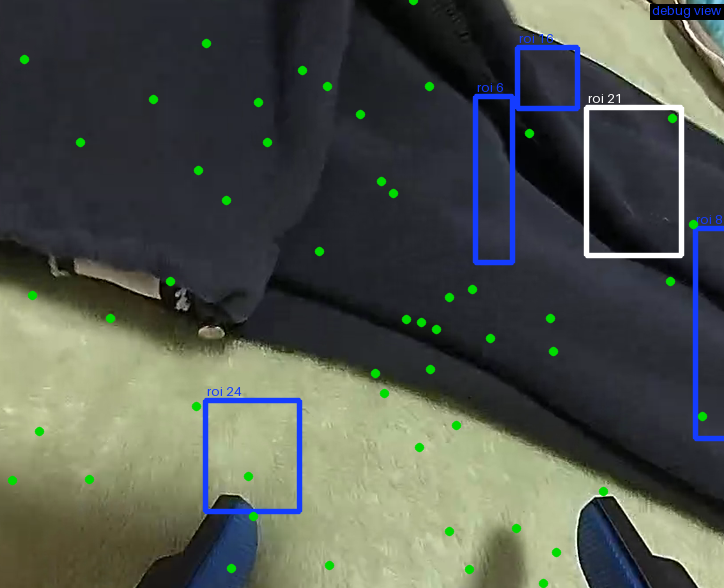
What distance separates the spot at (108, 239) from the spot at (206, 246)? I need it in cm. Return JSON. {"result_cm": 2.5}
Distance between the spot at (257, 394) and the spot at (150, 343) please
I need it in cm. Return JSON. {"result_cm": 3.2}
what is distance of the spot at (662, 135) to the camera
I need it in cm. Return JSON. {"result_cm": 26.0}
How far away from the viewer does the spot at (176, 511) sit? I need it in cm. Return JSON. {"result_cm": 11.3}
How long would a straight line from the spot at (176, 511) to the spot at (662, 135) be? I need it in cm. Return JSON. {"result_cm": 28.9}
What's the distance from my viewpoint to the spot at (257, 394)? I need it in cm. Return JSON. {"result_cm": 13.5}
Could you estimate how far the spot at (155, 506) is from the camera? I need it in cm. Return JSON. {"result_cm": 11.2}
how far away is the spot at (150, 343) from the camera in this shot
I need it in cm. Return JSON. {"result_cm": 13.5}
